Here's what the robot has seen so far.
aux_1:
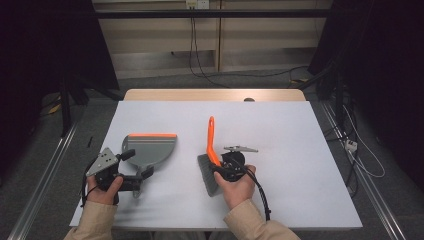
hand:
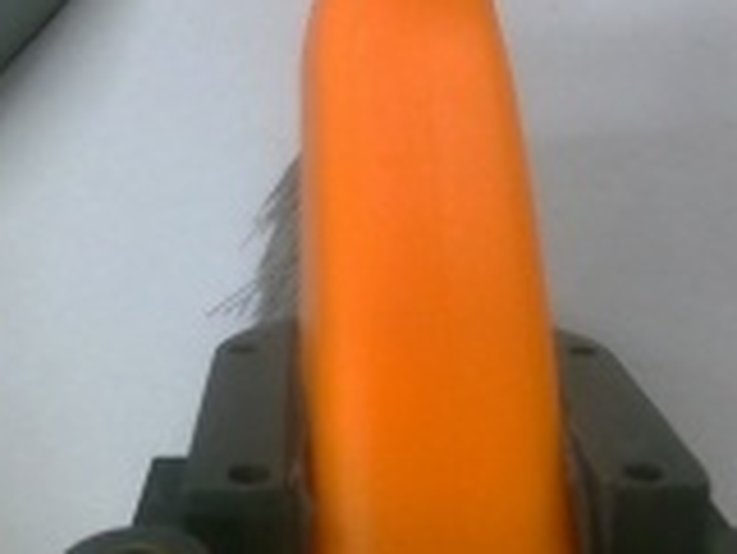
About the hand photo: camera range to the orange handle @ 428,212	0.091 m
